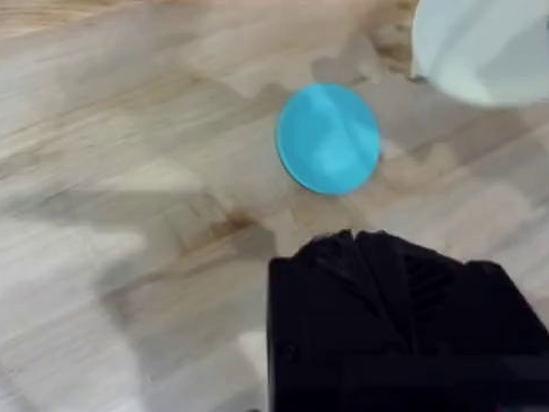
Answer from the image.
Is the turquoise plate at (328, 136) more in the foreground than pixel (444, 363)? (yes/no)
no
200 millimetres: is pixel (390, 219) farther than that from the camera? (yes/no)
yes
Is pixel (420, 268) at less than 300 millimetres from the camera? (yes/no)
yes
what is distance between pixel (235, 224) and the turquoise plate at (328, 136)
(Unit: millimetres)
133 millimetres
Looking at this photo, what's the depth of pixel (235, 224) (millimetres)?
393 millimetres
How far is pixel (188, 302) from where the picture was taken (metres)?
0.373 metres
